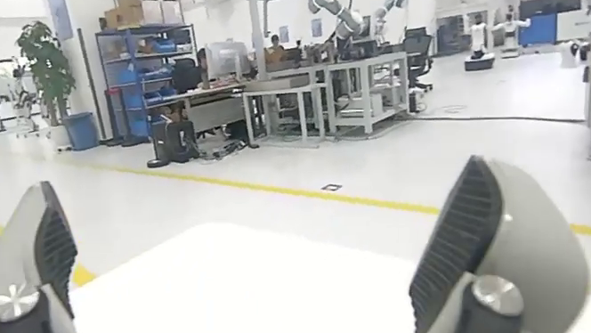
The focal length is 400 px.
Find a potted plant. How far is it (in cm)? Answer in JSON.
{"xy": [45, 60], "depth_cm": 563.5}
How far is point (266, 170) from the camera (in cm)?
357.7
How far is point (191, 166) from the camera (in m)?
4.08
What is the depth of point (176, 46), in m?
5.49
